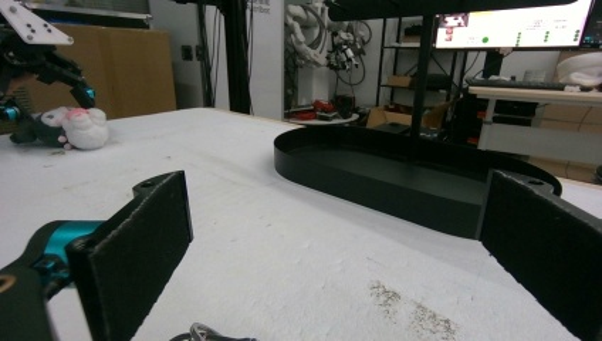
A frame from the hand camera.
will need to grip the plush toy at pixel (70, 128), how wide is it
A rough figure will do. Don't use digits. Fifty-five millimetres
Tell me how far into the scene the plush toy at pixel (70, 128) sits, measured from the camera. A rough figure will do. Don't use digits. Four hundred twelve millimetres
